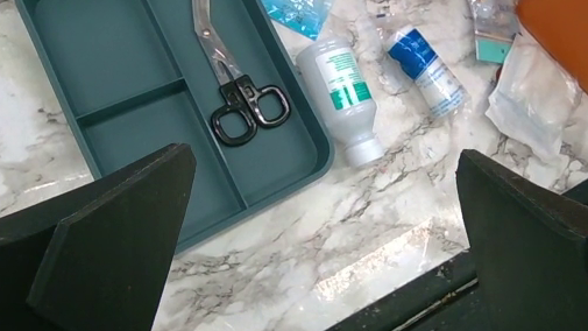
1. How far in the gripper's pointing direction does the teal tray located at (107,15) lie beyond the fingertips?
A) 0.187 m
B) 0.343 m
A
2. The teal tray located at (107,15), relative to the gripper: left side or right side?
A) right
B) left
B
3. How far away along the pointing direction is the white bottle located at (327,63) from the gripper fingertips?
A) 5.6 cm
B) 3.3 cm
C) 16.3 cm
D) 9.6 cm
C
